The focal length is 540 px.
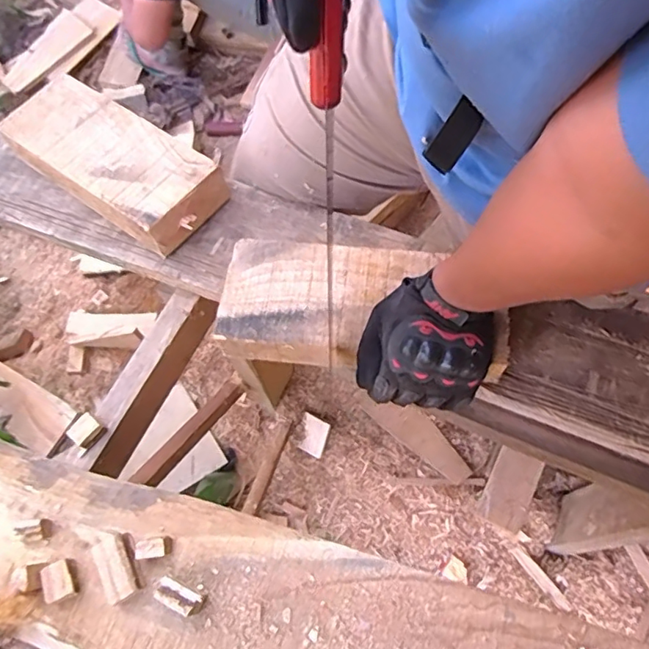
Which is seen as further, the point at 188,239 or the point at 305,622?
the point at 188,239

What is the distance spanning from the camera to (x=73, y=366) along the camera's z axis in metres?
1.324

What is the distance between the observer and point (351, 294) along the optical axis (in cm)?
55.5

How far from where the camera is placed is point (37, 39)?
1814 millimetres

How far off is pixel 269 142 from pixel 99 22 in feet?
5.099

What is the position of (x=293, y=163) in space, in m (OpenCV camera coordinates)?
(-0.036, -0.188, 0.629)

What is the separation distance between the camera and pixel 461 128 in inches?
14.80

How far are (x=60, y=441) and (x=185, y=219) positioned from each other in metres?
0.912

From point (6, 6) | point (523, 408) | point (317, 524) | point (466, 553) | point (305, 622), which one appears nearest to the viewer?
point (305, 622)

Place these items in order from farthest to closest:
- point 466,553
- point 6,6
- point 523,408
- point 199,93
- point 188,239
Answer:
point 6,6 > point 199,93 > point 466,553 > point 188,239 > point 523,408

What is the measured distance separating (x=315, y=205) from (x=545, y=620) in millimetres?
493

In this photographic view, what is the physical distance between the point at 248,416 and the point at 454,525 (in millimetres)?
522

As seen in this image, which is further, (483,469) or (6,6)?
(6,6)

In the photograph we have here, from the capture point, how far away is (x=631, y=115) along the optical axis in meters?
0.198

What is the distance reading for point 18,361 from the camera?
4.663 feet

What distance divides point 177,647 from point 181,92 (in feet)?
4.971

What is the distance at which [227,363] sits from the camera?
1.291 meters

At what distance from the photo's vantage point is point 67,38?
5.812ft

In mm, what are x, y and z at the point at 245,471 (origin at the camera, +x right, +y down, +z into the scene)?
(-190, 355, 1300)

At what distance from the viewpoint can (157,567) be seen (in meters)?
0.515

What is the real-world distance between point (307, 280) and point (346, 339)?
3.04 inches

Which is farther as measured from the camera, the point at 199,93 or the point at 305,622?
the point at 199,93

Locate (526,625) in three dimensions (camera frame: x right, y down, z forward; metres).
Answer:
(0.176, 0.264, 0.472)
